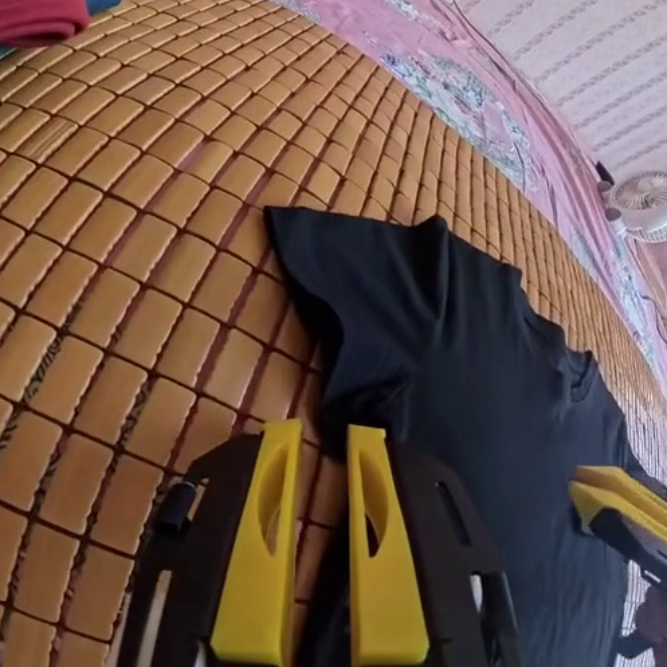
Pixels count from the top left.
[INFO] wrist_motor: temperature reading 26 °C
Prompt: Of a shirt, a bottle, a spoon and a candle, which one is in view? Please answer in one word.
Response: Shirt

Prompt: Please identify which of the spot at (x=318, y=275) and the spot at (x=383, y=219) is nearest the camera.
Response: spot at (x=318, y=275)

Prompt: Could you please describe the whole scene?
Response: A black short-sleeved shirt is laid out on a tan mat made of many small rectangular tiles. Yellow and black gripper jaws reach in from the bottom, and another yellow-tipped gripper is at the right. Pink patterned fabric and a white fan can be seen in the background.

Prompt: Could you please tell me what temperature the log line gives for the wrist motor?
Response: The log line gives a wrist motor temperature of 26 °C.

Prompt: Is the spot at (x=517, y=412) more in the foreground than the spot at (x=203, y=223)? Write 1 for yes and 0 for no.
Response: 0

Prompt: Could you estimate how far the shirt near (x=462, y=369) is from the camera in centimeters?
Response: 27.6

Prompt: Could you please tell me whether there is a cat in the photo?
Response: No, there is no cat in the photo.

